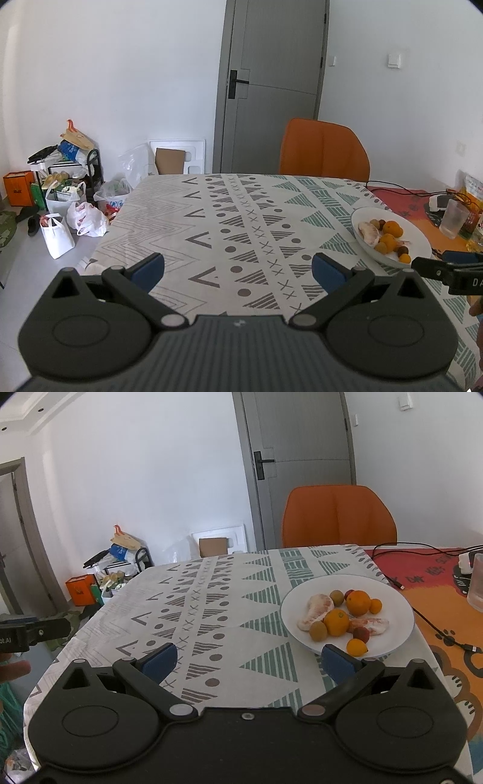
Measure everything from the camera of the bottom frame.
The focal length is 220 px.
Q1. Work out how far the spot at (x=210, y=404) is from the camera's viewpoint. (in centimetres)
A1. Looks like 131.2 centimetres.

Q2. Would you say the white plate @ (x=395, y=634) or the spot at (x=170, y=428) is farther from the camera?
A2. That would be the spot at (x=170, y=428).

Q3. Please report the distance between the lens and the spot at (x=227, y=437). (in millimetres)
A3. It's about 1465 millimetres away.

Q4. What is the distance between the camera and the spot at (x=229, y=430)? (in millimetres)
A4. 1430 millimetres from the camera.

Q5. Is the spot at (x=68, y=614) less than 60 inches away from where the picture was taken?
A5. No.

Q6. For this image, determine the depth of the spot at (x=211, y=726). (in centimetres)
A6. 5.0 centimetres or so.

